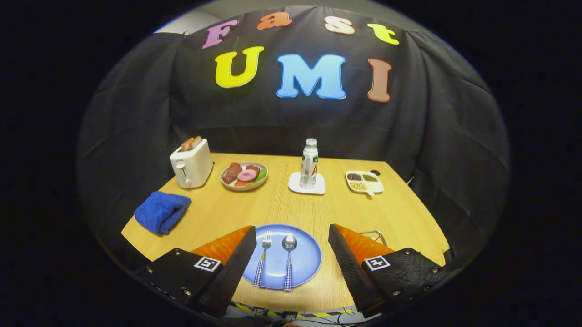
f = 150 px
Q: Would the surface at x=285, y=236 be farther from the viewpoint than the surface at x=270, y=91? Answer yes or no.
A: No
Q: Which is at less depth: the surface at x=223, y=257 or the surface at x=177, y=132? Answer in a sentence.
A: The closer one is the surface at x=223, y=257.
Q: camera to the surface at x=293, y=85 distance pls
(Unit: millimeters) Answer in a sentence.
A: That's 652 mm.
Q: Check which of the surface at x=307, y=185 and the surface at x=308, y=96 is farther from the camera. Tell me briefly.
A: The surface at x=308, y=96, by depth.
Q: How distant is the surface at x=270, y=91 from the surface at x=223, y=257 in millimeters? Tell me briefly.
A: Somewhere around 817 mm.
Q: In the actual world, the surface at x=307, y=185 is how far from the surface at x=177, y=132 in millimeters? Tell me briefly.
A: Best guess: 1051 mm.
